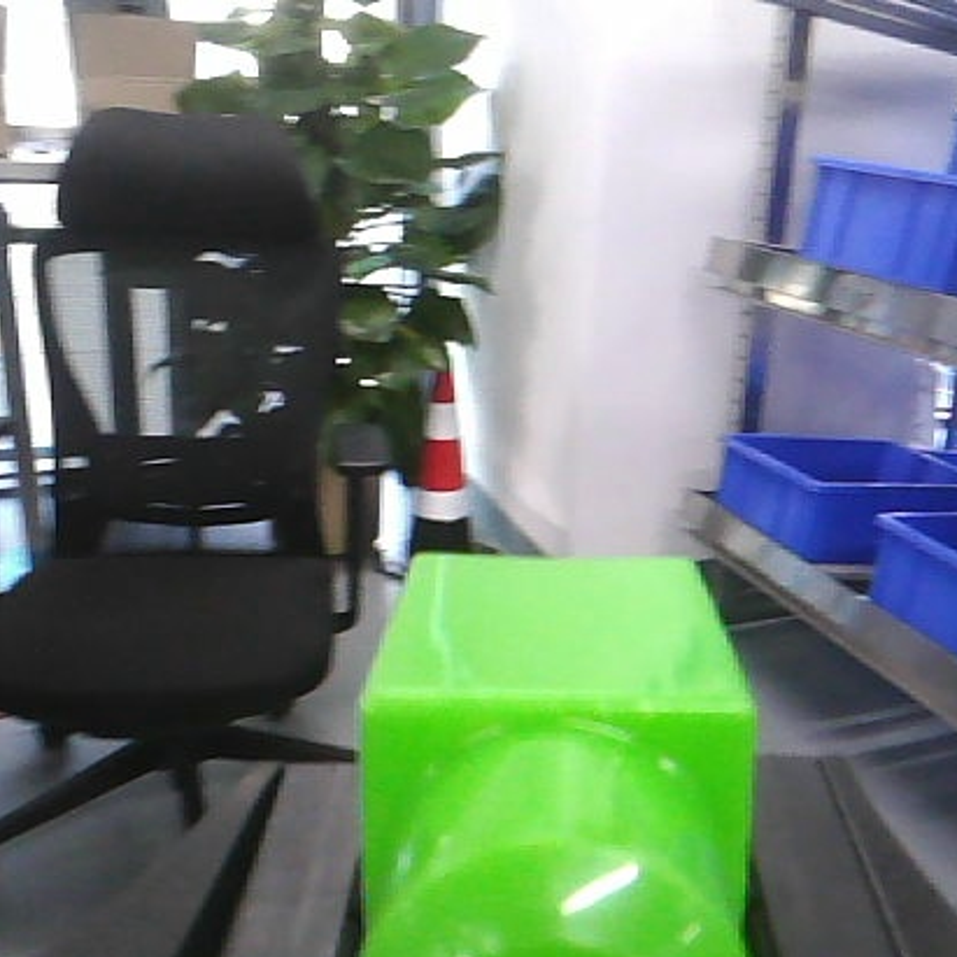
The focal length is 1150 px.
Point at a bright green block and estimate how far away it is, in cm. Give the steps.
Position in the image: (557, 674)
Opposite edges: (363, 836), (749, 839)
Apparent span = √((749 − 363)² + (839 − 836)²) = 386 px
True span ≈ 2.9 cm
Distance from the camera = focal length × true span / apparent span = 1150 × 2.9 / 386 = 8.6 cm
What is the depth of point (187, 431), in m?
1.843
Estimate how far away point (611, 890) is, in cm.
7.7
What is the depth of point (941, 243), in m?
1.696
